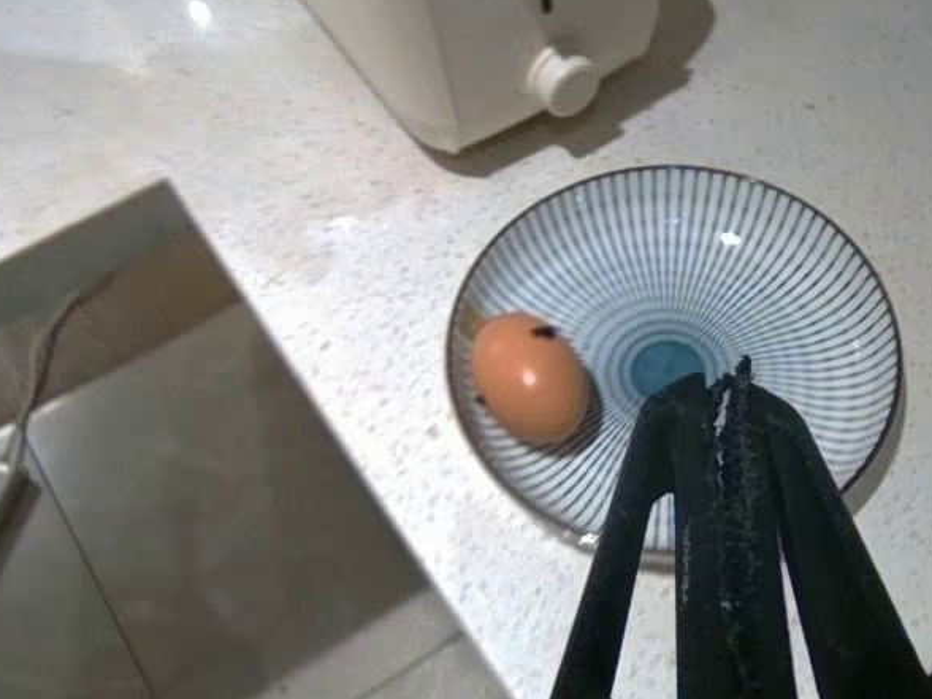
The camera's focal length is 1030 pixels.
[request] Because of the striped plate at pixel (x=679, y=265), which side of the frame is the safe lane, left or right?
[reply] Left
[request] With the gripper at the image centre, which of its sides is more likely to bump the striped plate at pixel (x=679, y=265), left or right?
[reply] Right
